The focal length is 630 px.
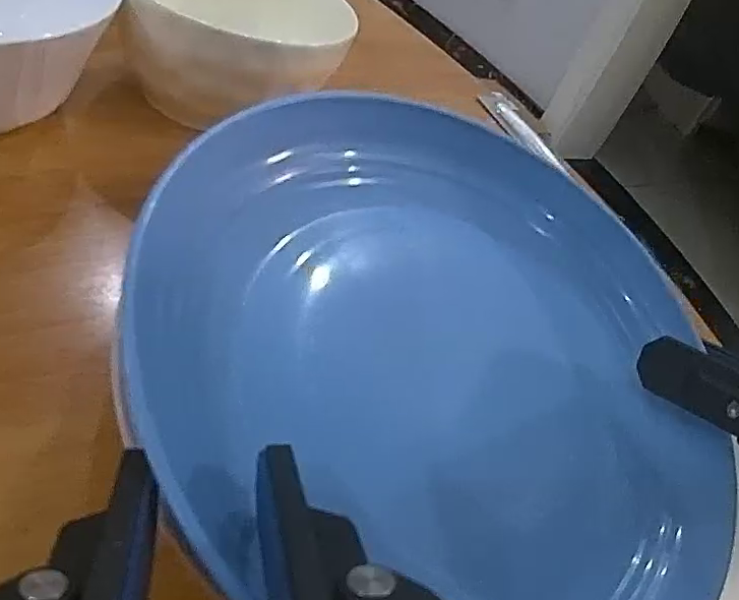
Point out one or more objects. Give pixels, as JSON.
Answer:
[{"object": "cream bowl", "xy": [235, 26]}]

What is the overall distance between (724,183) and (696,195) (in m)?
0.573

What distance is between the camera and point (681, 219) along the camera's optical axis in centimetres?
185.1

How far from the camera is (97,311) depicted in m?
0.189

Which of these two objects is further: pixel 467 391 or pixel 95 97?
pixel 95 97

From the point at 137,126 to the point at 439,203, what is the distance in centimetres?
14.3

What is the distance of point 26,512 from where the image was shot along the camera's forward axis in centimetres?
13.8

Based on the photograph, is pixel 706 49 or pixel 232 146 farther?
pixel 706 49

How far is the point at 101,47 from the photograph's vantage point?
299 millimetres

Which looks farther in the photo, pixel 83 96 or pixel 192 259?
pixel 83 96

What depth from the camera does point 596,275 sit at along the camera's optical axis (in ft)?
0.750

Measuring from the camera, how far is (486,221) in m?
0.228

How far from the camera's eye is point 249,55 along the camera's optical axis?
0.759ft

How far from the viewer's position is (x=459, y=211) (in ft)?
0.739

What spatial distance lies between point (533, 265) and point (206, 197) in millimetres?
125

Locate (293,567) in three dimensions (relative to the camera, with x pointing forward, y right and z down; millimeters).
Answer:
(83, -9, 38)

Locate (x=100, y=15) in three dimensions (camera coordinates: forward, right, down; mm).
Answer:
(200, -95, -108)

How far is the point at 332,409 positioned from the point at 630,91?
178.1 centimetres
